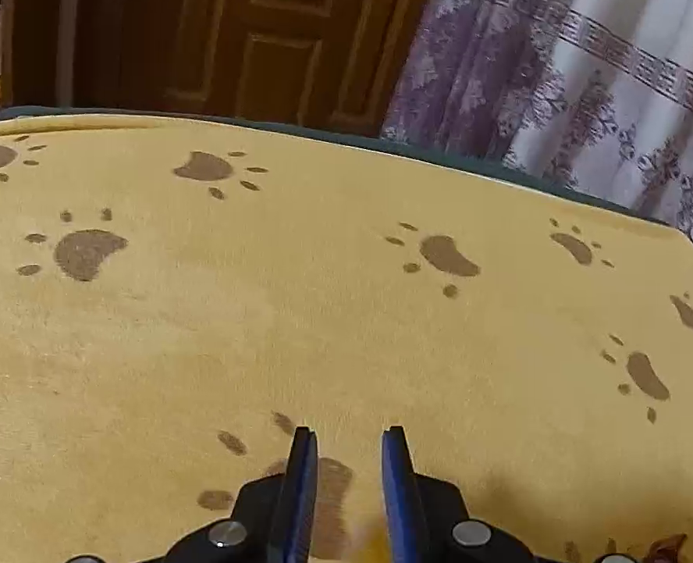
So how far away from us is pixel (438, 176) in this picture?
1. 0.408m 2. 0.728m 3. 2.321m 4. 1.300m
1
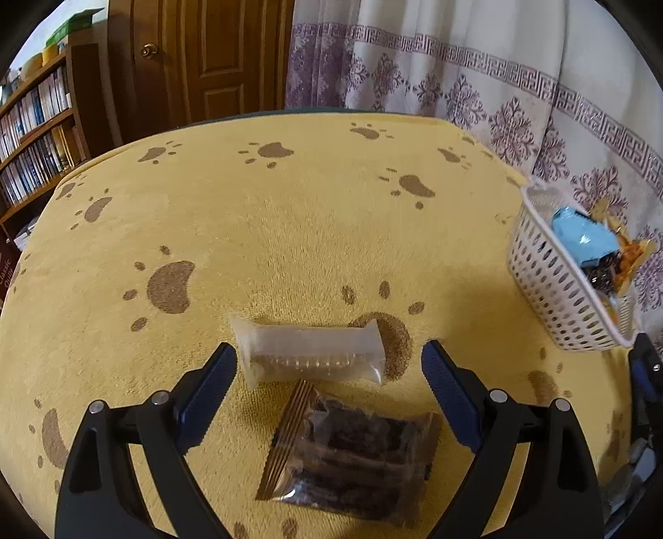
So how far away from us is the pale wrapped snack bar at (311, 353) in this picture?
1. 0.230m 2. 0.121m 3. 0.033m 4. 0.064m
2
